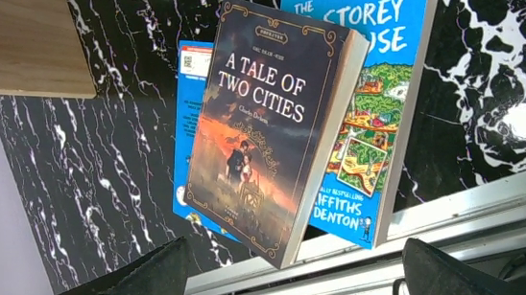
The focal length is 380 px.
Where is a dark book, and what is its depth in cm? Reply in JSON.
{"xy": [286, 68], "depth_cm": 30.1}
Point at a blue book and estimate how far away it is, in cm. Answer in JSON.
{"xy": [354, 205], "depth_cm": 31.1}
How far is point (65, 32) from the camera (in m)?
0.524
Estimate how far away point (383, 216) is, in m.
0.304
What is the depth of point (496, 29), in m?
0.258
